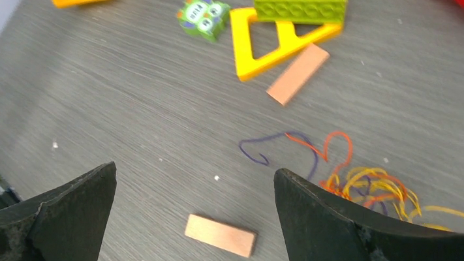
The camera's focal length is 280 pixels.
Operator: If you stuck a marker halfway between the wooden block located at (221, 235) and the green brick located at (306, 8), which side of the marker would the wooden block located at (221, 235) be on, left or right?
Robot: left
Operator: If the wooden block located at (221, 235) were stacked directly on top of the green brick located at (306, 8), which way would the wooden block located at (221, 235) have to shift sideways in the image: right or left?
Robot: right
